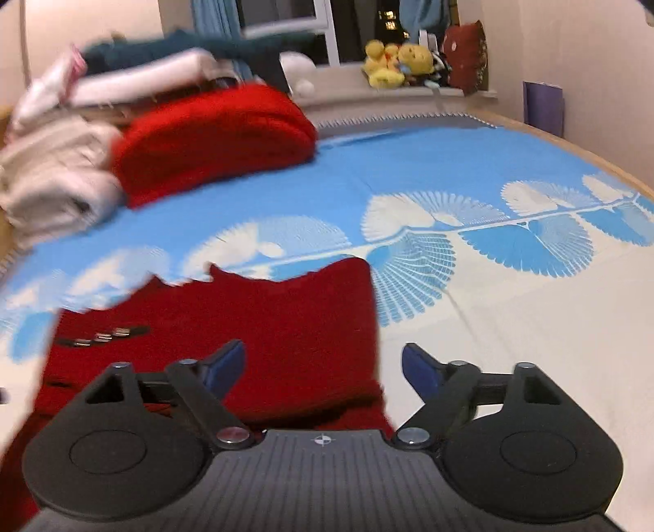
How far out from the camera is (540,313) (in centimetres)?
26.9

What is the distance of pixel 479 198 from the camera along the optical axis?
19.43 inches

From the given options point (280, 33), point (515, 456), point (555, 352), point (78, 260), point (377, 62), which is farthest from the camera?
point (377, 62)

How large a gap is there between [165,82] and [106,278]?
56.9 centimetres

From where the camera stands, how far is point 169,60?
64.5 cm

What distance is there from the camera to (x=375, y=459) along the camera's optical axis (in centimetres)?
5.0

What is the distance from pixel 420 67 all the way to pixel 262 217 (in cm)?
113.2

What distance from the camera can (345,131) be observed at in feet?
3.222

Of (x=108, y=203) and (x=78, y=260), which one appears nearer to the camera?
(x=78, y=260)

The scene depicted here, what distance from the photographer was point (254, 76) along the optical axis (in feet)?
2.569

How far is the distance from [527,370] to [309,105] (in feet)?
4.043

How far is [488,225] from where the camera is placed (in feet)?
1.378

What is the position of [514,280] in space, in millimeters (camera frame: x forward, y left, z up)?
(316, -226, -7)

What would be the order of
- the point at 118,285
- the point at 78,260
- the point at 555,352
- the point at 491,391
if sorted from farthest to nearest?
1. the point at 78,260
2. the point at 118,285
3. the point at 555,352
4. the point at 491,391

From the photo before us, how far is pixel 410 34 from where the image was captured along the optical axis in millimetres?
1320

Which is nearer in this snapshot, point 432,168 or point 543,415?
point 543,415

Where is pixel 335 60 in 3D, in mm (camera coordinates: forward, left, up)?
(1664, -74, 1417)

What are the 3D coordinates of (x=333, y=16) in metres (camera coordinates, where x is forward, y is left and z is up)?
(1.479, -0.063, 1.691)

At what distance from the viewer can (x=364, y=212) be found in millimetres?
503

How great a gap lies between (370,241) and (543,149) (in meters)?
0.714

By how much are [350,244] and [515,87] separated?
126.7 centimetres

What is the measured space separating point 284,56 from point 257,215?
3.085 feet
